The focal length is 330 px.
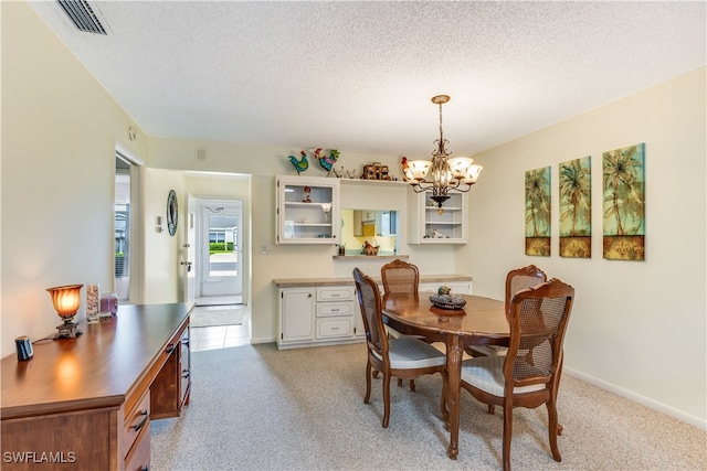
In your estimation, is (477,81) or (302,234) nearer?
(477,81)

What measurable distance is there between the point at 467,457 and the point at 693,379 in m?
1.77

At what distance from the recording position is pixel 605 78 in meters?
2.45

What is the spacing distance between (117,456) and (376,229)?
14.0ft

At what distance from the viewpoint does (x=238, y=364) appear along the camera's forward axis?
3.46m

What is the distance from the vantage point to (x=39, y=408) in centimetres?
106

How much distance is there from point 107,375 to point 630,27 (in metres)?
3.03

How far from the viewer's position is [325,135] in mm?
3781

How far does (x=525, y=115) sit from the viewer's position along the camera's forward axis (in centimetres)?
315

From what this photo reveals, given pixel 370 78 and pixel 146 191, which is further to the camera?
pixel 146 191

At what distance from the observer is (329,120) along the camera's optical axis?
3.32m

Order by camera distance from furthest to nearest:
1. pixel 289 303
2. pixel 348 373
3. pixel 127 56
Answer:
pixel 289 303
pixel 348 373
pixel 127 56

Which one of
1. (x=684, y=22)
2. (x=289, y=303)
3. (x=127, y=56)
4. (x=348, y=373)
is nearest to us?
(x=684, y=22)

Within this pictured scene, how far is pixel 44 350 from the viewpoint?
157 centimetres

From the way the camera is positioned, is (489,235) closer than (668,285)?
No

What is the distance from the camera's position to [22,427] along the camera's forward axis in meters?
1.06

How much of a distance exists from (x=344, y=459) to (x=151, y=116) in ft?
10.9

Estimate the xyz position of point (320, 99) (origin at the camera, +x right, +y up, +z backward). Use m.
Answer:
(-0.28, 1.15, -2.83)

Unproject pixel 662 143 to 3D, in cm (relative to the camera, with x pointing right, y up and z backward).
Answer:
(235, 70, -254)

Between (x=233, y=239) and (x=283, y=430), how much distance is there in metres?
5.22

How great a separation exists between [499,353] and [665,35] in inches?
98.6

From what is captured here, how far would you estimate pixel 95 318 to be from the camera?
2.08m

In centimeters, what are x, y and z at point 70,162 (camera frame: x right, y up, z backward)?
(-173, 44, -204)
